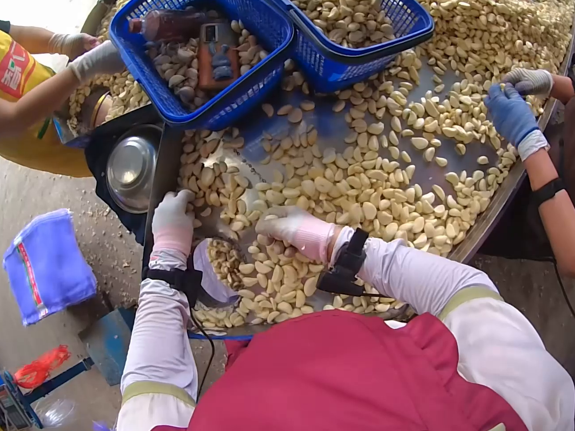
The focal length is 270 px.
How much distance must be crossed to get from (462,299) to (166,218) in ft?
1.567

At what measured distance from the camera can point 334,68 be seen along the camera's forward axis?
0.371 m

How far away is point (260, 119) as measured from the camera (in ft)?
1.623

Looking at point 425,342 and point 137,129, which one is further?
point 137,129

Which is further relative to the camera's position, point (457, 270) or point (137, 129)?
point (137, 129)

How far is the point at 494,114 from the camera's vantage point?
35.8cm

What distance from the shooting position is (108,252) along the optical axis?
136.0 centimetres

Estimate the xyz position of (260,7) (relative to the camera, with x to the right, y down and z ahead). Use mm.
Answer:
(-39, -324, 332)

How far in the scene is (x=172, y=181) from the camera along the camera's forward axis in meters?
0.503

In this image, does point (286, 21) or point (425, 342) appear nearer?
point (425, 342)

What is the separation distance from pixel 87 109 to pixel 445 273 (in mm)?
938

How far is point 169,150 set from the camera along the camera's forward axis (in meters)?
0.468

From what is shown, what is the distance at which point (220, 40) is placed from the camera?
1.432 feet

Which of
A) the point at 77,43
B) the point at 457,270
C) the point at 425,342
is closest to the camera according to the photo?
the point at 425,342

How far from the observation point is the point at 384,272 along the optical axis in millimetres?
347

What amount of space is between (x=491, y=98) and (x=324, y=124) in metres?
0.368

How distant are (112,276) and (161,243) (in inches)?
50.39

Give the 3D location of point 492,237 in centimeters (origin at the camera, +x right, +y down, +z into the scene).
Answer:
(44.0, 5.2, 46.0)

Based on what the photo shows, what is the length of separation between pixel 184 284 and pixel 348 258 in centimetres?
27.0

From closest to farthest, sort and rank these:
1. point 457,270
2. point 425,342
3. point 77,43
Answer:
point 425,342
point 457,270
point 77,43

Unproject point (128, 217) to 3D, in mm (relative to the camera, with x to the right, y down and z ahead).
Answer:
(-362, 8, 544)

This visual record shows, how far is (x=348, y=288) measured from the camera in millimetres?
398

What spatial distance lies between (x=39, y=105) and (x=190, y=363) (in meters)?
0.702
